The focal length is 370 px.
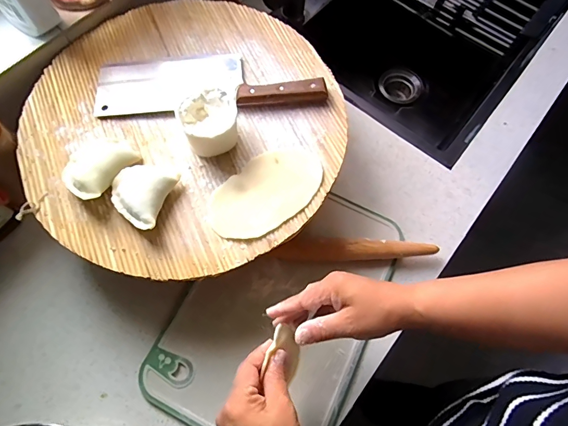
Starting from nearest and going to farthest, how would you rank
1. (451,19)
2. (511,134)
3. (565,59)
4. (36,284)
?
(36,284), (511,134), (565,59), (451,19)

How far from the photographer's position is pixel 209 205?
45.8 cm

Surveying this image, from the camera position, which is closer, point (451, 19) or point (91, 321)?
point (91, 321)

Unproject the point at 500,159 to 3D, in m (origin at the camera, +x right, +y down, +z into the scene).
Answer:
(0.390, -0.096, 0.683)

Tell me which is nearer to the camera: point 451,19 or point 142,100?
point 142,100

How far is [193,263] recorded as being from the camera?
43.0 cm

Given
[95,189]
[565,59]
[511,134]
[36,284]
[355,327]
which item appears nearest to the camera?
[355,327]

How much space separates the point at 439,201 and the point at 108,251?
0.51m

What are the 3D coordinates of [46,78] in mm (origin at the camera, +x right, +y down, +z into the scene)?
(-336, -189, 522)

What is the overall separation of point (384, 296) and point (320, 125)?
258mm

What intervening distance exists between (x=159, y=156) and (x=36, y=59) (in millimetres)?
237

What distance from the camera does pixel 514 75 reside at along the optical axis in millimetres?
774

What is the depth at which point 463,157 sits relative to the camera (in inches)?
26.68

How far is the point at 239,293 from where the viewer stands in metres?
0.54

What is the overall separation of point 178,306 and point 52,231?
0.20m

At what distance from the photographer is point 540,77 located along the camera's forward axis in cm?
77.3

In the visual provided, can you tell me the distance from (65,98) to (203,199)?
253 millimetres

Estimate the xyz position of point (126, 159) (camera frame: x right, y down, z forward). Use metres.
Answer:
(-0.195, -0.066, 0.458)

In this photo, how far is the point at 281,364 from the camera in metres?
0.38

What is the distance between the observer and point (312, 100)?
20.46 inches

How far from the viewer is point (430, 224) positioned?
2.023 ft

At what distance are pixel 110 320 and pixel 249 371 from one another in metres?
0.27

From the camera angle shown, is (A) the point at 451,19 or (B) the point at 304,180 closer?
(B) the point at 304,180
